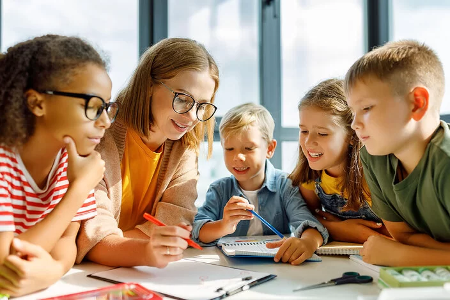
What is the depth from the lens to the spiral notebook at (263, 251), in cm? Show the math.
Edge pixels: (221, 251), (320, 257)
Real size parallel to the image plane ≈ 27.6 cm
Size in pixels = sqrt((320 - 221)^2 + (257 - 251)^2) = 99 px
Focal length ≈ 420 px
Distance from the camera = focal length * real size / size in pixels = 420 * 27.6 / 99 = 117.1 cm
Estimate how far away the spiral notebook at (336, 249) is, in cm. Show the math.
Edge pixels: (318, 248), (362, 248)
Real size parallel to the image plane ≈ 11.8 cm
Size in pixels = 362 - 318 = 44 px
Distance from the camera = focal length * real size / size in pixels = 420 * 11.8 / 44 = 112.6 cm
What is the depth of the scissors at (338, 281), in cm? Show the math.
Edge pixels: (293, 290), (372, 281)
Real size parallel to the image plane ≈ 16.2 cm
Size in pixels = sqrt((372 - 293)^2 + (290 - 281)^2) = 80 px
Distance from the camera = focal length * real size / size in pixels = 420 * 16.2 / 80 = 85.0 cm
